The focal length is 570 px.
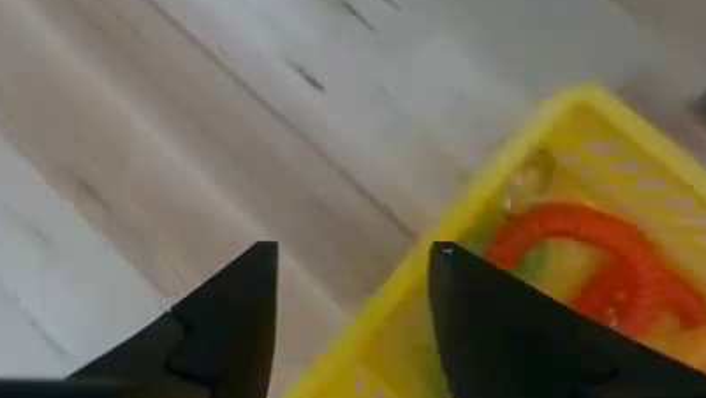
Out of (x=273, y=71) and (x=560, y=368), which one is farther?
(x=273, y=71)

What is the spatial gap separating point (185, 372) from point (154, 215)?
15.3cm

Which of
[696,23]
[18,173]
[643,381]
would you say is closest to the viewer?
[643,381]

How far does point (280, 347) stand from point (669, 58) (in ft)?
0.517

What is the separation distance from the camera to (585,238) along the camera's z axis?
172mm

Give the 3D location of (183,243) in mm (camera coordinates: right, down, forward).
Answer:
(-61, 16, 202)

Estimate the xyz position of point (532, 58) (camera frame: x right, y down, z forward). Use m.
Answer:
(0.057, -0.045, 0.188)

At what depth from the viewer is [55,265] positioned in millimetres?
207

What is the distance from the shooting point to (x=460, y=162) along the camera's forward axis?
0.192 metres

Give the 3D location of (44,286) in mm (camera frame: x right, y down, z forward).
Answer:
(-117, 33, 208)

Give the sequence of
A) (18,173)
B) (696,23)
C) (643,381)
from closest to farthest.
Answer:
(643,381) < (696,23) < (18,173)

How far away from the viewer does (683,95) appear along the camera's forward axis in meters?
0.185

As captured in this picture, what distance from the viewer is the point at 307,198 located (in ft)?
0.647

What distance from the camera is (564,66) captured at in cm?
18.7

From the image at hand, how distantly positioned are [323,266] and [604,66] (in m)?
0.112

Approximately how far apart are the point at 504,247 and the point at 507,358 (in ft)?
0.320

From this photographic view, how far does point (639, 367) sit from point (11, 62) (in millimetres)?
221

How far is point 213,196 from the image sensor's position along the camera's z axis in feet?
0.656

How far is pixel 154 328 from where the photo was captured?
0.070 metres

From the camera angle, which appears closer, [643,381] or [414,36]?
[643,381]

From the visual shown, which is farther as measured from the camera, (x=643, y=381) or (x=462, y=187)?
(x=462, y=187)

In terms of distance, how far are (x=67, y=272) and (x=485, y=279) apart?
17.4 centimetres

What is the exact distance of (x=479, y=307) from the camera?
8.4cm
